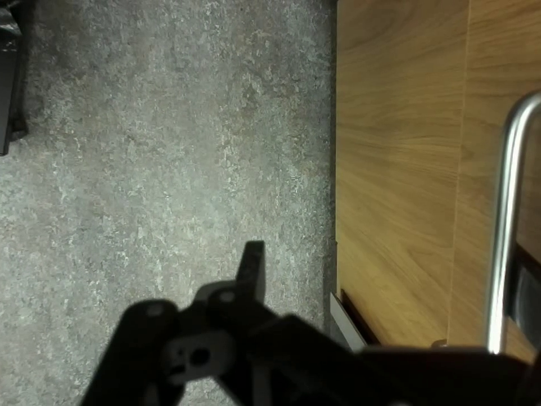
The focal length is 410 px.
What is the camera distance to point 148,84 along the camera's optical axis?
33.01 inches

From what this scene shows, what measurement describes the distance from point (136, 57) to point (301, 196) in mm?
440

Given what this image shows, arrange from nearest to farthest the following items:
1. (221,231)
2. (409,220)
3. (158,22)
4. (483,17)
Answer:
(483,17), (409,220), (158,22), (221,231)

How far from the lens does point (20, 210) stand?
0.855 m

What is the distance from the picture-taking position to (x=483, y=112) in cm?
34.9

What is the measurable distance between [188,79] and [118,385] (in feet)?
2.705

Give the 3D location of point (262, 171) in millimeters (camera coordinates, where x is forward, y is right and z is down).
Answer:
(905, -17, -68)

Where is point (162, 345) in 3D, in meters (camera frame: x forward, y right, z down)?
(0.099, -0.025, 0.034)

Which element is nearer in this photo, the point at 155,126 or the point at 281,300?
the point at 155,126

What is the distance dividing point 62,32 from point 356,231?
657 millimetres

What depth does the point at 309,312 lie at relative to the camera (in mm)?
991

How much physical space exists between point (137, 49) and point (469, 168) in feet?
2.248

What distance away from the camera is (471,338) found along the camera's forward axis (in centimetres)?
37.4

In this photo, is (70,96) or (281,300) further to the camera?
(281,300)

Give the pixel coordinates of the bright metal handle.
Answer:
(509, 185)

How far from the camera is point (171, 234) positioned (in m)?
0.906

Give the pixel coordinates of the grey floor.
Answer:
(156, 168)

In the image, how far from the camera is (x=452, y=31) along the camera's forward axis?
392 mm

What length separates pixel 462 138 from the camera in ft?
1.250
